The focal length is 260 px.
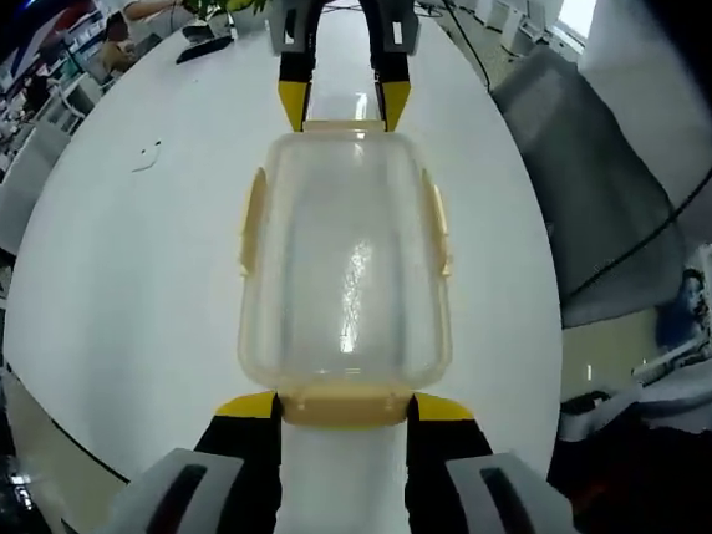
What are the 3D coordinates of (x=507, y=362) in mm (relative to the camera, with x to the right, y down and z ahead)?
(154, 95, 221)

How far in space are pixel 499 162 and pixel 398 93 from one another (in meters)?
0.235

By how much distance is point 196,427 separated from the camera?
18.8 cm

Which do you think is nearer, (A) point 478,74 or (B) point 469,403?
(B) point 469,403

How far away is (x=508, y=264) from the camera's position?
25.8 cm

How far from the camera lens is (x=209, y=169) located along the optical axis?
290 millimetres

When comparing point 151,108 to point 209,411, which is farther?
point 151,108

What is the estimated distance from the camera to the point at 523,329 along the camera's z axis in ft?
0.766

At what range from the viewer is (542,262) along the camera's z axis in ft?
0.856

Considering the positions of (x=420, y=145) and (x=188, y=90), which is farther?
(x=188, y=90)

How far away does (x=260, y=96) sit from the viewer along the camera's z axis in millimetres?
347

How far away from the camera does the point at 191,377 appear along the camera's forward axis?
0.676 ft

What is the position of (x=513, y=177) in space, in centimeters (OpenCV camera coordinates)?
(21.9, -12.5, 30.3)

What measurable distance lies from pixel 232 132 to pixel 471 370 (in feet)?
1.383

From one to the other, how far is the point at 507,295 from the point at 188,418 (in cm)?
35.3

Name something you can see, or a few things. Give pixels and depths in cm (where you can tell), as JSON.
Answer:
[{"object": "white table", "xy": [127, 289], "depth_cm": 23.2}, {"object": "clear container", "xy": [344, 270]}]

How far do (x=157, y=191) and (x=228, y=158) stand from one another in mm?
116

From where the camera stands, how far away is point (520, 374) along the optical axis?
0.712 ft
